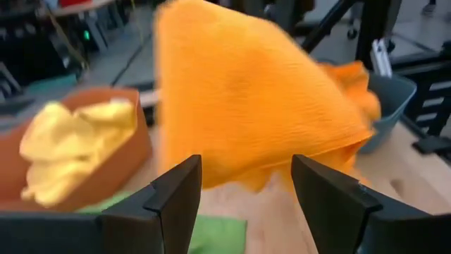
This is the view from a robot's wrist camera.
(1) What horizontal direction, left or right, takes the cloth at (x=69, y=141) to the orange towel at (x=256, y=109) in this picture?
Solution: Right
(2) Say the robot moves its gripper 30 centimetres forward in the direction it's pointing. Would the fingertips end up short of where they'd be level with the cloth at (x=69, y=141)?
Solution: Nope
(3) To reach the cloth at (x=69, y=141), which is stationary, would the orange towel at (x=256, y=109) move closer to the camera or farther from the camera?
Solution: Farther
